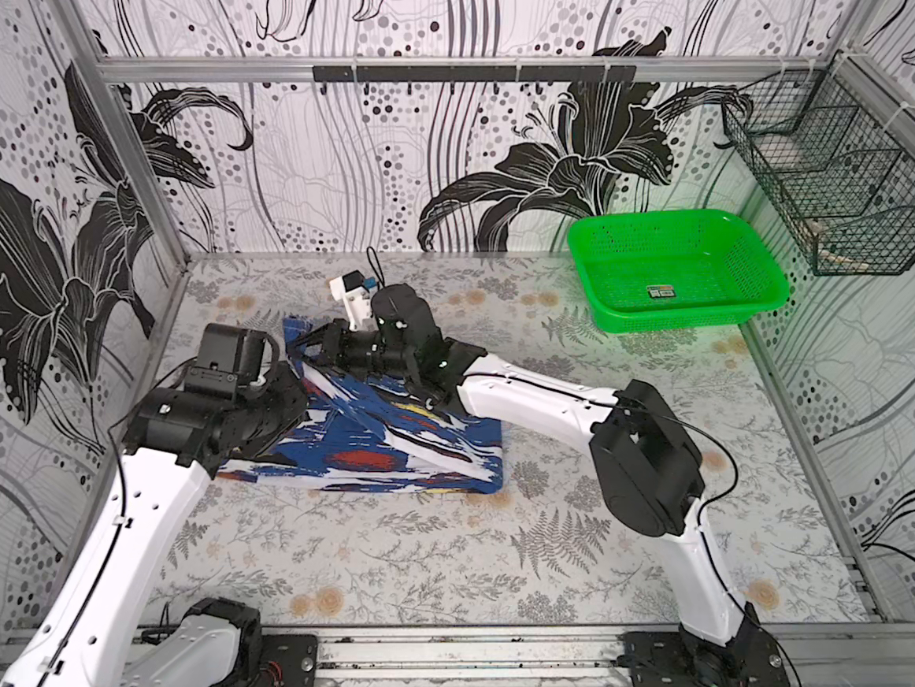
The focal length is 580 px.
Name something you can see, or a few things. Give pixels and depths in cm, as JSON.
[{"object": "green plastic basket", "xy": [634, 274], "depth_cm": 119.4}]
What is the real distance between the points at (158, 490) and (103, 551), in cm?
5.4
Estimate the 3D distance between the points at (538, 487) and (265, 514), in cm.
42.7
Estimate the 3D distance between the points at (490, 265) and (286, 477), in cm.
59.7
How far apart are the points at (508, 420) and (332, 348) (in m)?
0.242
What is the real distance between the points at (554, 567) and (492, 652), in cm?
14.5
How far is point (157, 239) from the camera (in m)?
1.191
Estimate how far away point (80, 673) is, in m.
0.385
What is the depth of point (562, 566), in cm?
83.7
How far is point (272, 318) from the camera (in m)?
1.133
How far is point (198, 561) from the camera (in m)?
0.848
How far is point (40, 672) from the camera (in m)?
0.381
